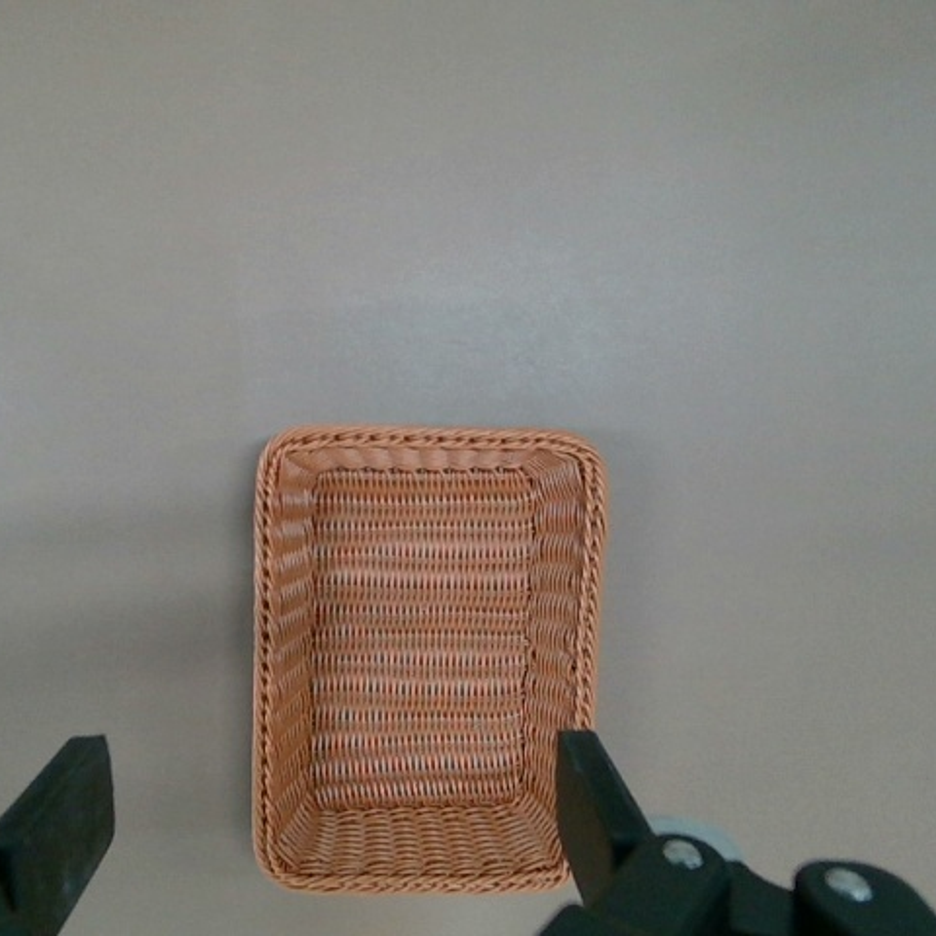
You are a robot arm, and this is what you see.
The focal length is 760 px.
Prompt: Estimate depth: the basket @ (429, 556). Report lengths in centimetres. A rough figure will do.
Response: 58 cm

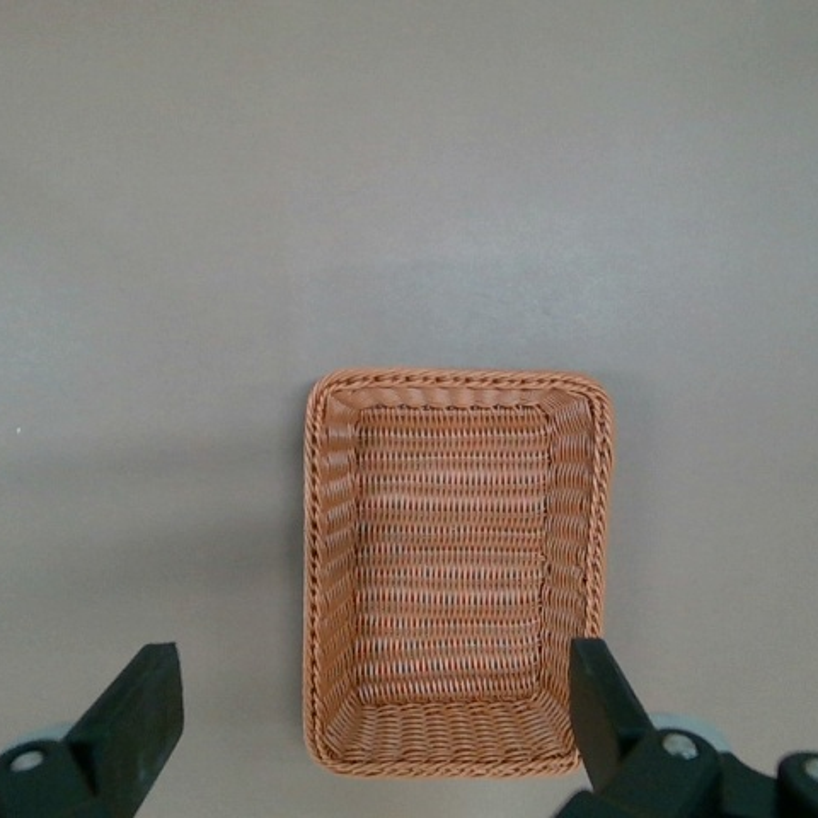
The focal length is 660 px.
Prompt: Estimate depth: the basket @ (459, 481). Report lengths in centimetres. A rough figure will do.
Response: 57 cm

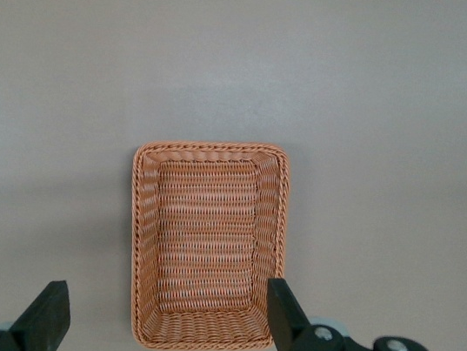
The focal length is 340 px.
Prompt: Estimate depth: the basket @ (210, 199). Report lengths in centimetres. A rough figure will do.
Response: 58 cm

